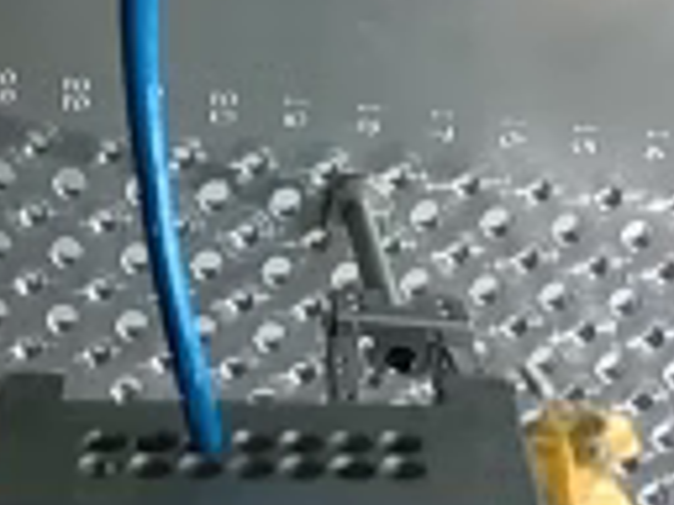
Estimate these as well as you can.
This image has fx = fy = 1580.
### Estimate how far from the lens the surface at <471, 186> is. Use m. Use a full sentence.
The range from the camera to the surface at <471, 186> is 0.467 m.

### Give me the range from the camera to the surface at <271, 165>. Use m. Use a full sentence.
The camera's distance to the surface at <271, 165> comes out to 0.461 m.

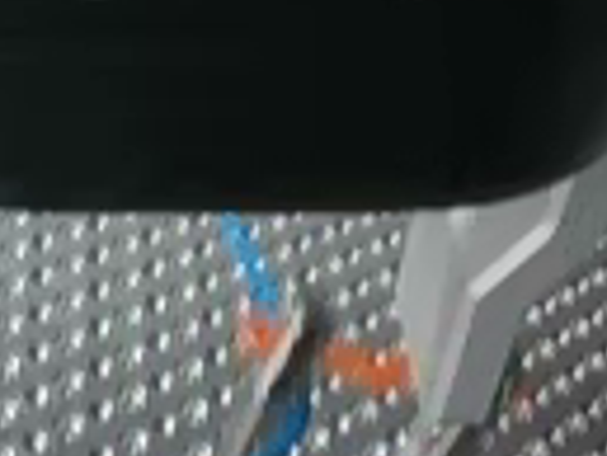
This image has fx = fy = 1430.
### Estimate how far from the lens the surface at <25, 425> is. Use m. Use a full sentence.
The range from the camera to the surface at <25, 425> is 0.404 m.

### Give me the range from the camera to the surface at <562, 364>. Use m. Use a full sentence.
The camera's distance to the surface at <562, 364> comes out to 0.542 m.

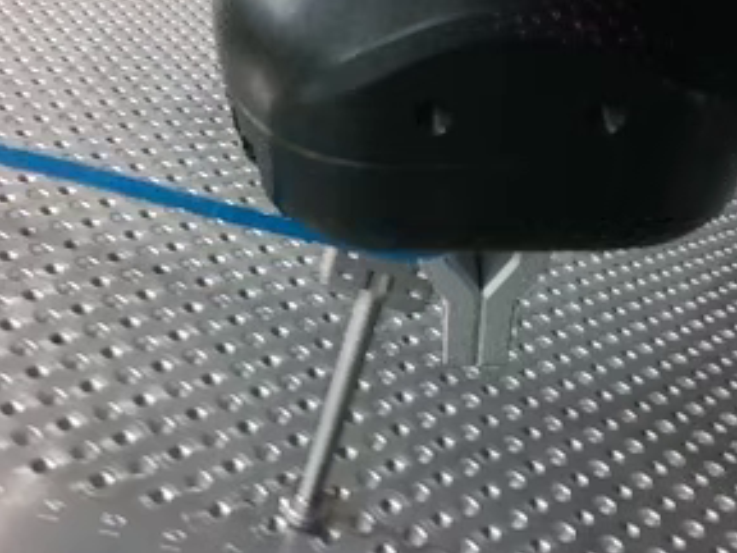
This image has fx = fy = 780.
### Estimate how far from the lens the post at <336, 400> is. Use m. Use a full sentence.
The range from the camera to the post at <336, 400> is 0.247 m.

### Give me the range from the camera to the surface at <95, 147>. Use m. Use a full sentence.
The camera's distance to the surface at <95, 147> comes out to 0.440 m.

